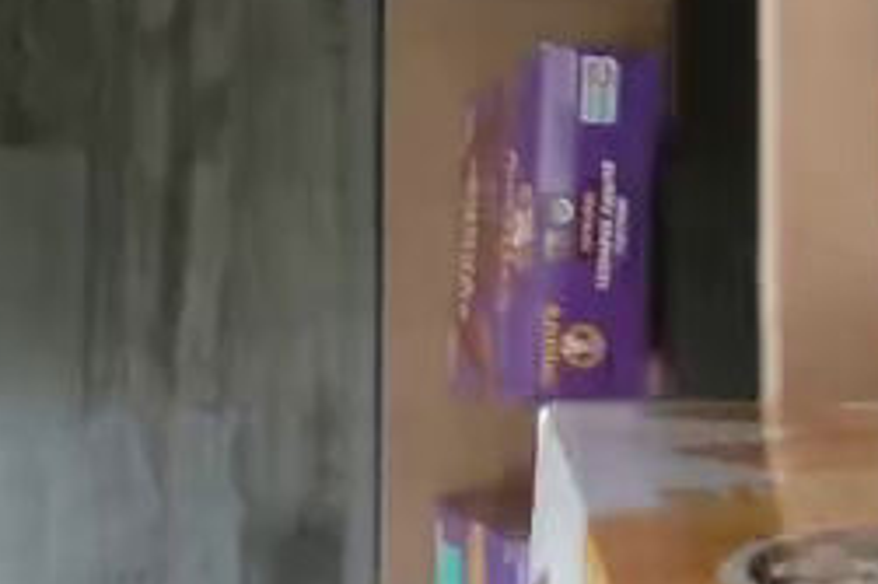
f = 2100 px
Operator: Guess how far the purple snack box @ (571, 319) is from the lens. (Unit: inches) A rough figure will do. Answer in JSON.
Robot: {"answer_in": 31}
